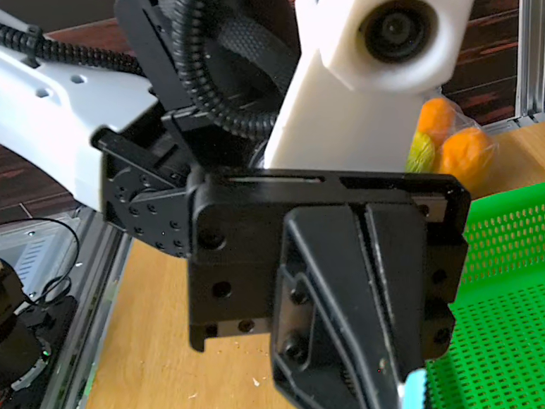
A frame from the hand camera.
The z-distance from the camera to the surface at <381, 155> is 0.165 metres.
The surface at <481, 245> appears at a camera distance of 0.479 metres.
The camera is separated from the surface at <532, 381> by 0.402 metres.
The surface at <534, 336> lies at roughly 0.436 metres from the camera.
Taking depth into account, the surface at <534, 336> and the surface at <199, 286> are 0.409 metres apart.
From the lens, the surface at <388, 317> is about 0.123 metres away.
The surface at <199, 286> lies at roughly 0.164 metres from the camera.
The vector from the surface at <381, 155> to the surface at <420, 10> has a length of 0.059 metres.
